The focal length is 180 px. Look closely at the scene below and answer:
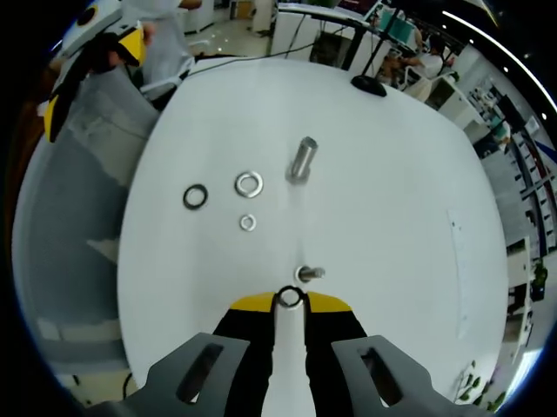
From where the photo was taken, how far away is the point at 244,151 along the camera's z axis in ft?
0.791

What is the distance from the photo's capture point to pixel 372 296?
19.7cm

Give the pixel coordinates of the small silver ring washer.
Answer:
[289, 298]

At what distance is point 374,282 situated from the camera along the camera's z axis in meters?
0.203

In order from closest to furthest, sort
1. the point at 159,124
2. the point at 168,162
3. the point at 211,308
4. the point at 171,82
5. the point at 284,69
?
the point at 211,308 < the point at 168,162 < the point at 159,124 < the point at 284,69 < the point at 171,82

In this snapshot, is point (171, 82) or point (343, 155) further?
point (171, 82)

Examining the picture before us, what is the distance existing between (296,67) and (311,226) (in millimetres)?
412

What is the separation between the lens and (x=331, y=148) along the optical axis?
0.267 m

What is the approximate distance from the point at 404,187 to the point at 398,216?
6.5 cm

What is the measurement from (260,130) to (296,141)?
5.6 cm

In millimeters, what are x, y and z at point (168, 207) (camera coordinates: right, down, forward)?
(-145, -7, 197)

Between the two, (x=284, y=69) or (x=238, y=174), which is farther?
(x=284, y=69)

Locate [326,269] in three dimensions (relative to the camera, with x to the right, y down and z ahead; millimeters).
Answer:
(48, 66, 201)

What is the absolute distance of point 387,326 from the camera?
0.184 meters

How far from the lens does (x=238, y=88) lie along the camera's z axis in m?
0.296

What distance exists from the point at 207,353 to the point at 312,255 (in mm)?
169

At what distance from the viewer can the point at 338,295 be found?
0.192 meters

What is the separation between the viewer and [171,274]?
17.1 cm
